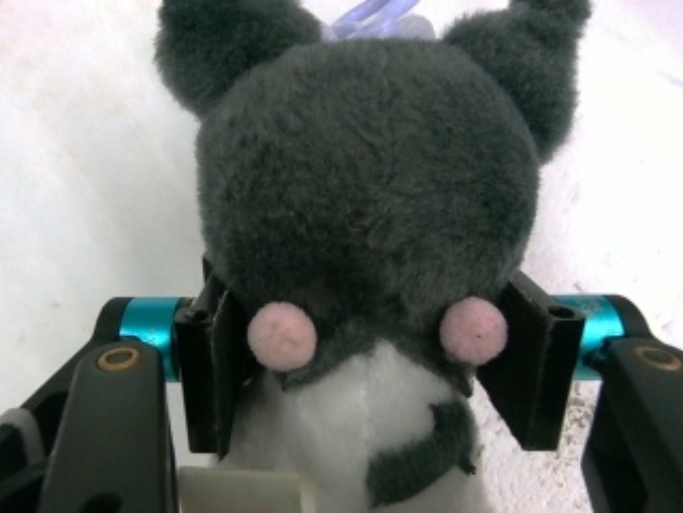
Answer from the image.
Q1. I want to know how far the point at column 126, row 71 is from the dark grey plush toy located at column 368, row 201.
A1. 4.7 inches.

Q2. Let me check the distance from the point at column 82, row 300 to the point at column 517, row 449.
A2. 5.3 inches.

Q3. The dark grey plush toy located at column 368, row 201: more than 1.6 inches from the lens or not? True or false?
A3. True.

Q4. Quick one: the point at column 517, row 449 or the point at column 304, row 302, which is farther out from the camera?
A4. The point at column 517, row 449.

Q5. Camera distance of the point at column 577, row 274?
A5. 5.5 inches.

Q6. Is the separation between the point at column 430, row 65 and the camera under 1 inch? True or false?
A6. False.

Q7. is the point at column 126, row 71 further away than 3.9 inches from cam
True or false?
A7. True.

